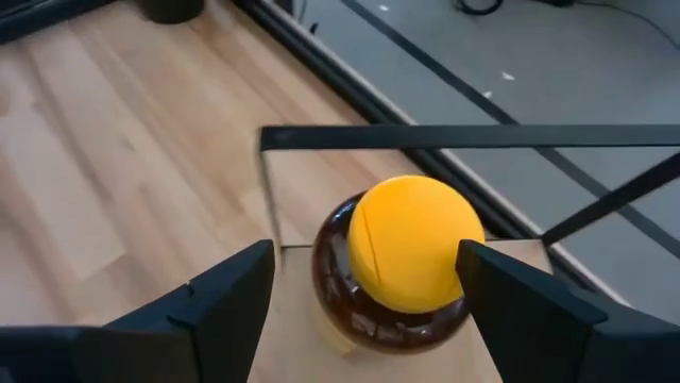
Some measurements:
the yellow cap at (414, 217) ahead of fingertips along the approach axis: 1.4 cm
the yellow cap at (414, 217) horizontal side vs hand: right
